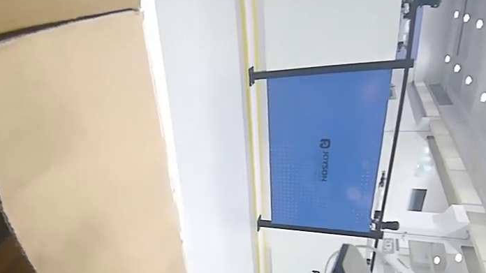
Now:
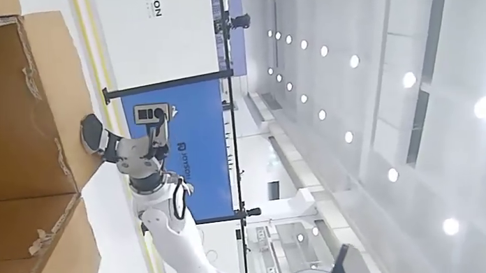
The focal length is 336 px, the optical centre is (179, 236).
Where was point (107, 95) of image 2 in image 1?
[252, 75]
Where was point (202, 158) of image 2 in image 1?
[347, 159]
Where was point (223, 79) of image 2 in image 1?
[397, 70]
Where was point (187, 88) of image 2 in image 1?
[351, 75]
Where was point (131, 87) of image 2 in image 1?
[284, 69]
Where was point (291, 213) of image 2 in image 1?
[433, 231]
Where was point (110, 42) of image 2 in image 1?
[266, 15]
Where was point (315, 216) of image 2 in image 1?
[465, 241]
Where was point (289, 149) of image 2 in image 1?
[450, 155]
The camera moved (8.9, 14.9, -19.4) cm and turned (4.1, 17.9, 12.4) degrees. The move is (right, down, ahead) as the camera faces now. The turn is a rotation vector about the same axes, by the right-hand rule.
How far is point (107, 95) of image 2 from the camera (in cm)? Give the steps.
Same point in image 1: (252, 75)
Lens distortion: small
With the camera's turn undone = (252, 75) rotated by (-4.1, -17.9, -12.4) degrees = (113, 104)
Parallax in y = 104 - 95 = 9 px, too small to triangulate
Depth ≈ 299.5 cm
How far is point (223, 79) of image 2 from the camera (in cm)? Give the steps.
Same point in image 1: (397, 70)
Lens distortion: too large to triangulate
Depth ≈ 291.4 cm
